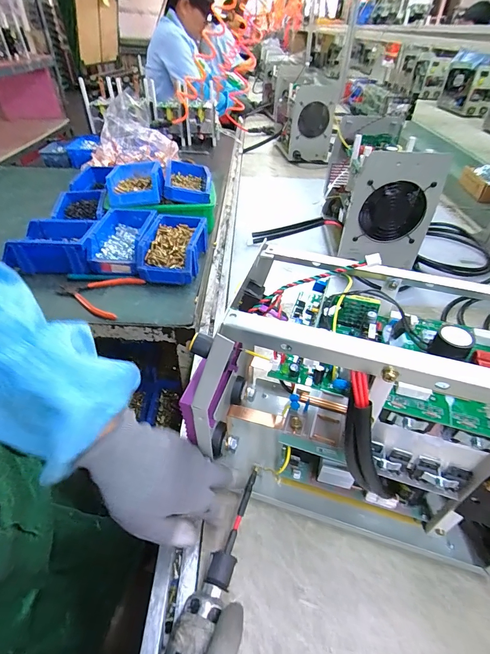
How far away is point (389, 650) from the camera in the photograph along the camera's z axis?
0.280m

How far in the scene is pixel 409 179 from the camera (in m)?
0.557

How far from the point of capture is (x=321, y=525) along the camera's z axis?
1.153 ft

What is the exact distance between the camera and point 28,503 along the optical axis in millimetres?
380

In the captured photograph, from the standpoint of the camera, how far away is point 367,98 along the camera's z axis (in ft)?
6.188

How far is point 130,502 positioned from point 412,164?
599 mm

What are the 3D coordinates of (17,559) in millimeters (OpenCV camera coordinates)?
(-221, 225, 325)

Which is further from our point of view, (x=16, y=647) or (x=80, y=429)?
(x=16, y=647)

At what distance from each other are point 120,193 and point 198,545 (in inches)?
26.66

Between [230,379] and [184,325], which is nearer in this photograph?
[230,379]

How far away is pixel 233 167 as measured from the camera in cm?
123.9

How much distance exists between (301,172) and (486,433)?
1.181m

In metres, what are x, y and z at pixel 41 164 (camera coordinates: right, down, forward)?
(-0.696, -0.555, 1.150)

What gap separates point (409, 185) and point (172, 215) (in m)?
0.451

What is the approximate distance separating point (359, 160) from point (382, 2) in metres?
1.457

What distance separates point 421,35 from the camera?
1.172m

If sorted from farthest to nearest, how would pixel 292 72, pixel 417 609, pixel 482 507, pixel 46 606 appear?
pixel 292 72 > pixel 46 606 > pixel 417 609 > pixel 482 507

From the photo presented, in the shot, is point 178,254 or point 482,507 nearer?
point 482,507

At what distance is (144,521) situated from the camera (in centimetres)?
24.9

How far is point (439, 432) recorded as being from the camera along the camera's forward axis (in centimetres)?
24.5

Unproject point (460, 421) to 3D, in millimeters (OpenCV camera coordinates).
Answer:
(145, 64, 226)

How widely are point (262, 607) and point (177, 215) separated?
2.139 feet

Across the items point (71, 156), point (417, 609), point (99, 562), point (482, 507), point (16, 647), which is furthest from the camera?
point (71, 156)
